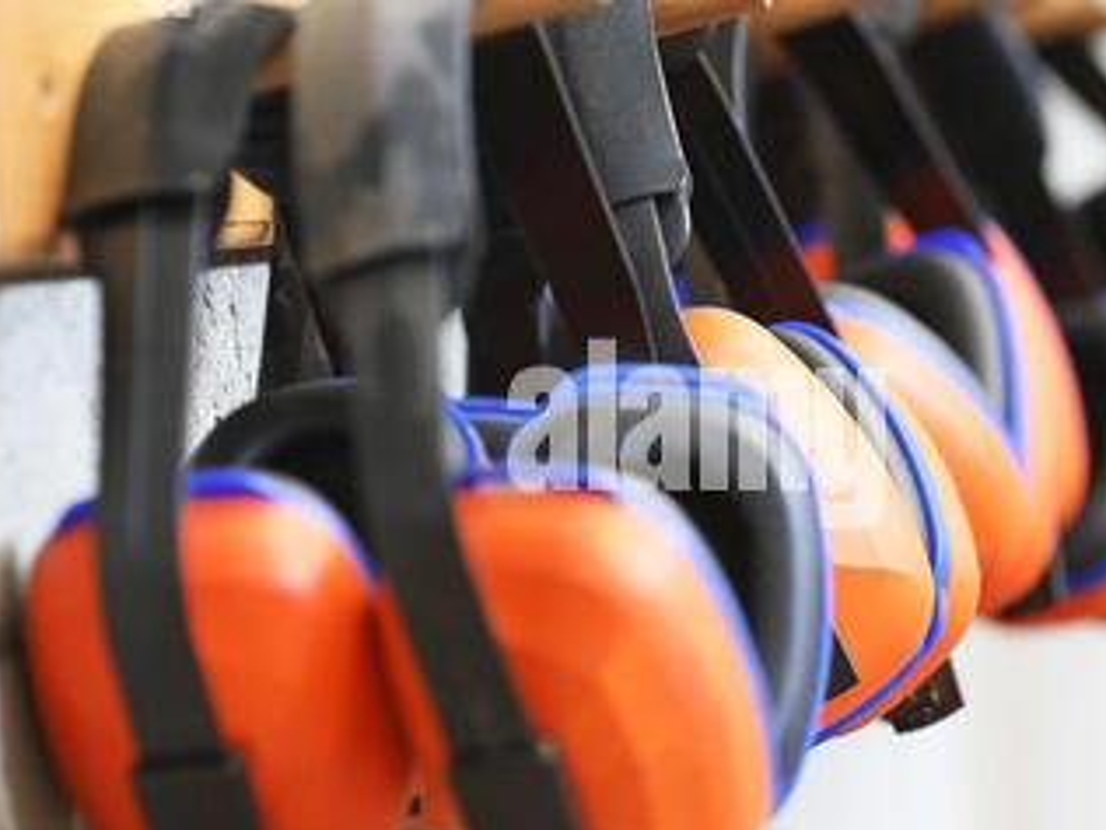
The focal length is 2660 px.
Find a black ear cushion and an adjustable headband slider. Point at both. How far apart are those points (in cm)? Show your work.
Black ear cushion: pixel (729, 520), depth ≈ 56.9 cm
Adjustable headband slider: pixel (519, 810), depth ≈ 52.4 cm
Difference across the image ≈ 7.0 cm
Depth difference = 56.9 − 52.4 = 4.5 cm
Distance = √(difference across the image² + depth difference²) = √(7.0² + 4.5²) = 8.3 cm
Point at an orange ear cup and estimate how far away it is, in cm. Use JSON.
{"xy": [848, 509], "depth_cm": 60.9}
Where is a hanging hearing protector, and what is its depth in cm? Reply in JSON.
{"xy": [817, 344], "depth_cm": 65.4}
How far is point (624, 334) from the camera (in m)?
0.620
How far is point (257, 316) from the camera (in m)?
0.689
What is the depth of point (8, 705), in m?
0.566
